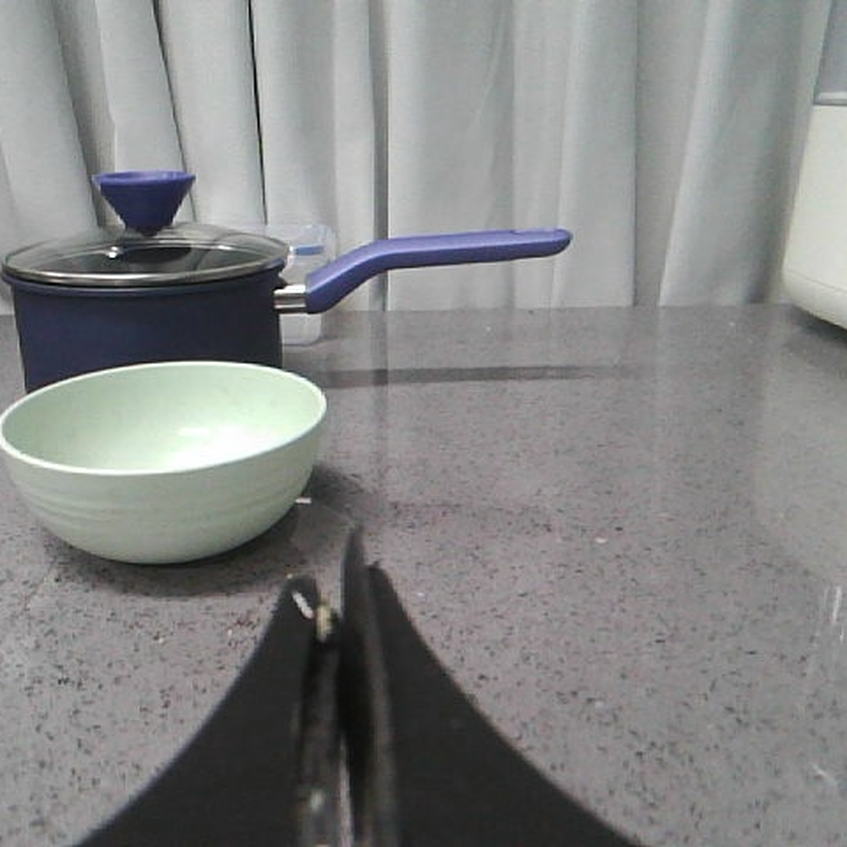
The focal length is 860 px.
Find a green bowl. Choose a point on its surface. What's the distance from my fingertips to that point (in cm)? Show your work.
Where the fingertips would meet: pixel (337, 639), depth ≈ 11.7 cm
Green bowl: pixel (203, 424), depth ≈ 41.8 cm
Forward = object depth − fingertip depth = 41.8 − 11.7 = 30.1 cm
Right of the fingertips ≈ -6.3 cm
Down from the fingertips ≈ -2.2 cm
Distance = √(forward² + right² + down²) = √(30.1² + (-6.3)² + (-2.2)²) = 30.8 cm
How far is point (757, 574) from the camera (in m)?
0.32
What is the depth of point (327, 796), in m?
0.08
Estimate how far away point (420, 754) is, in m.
0.07
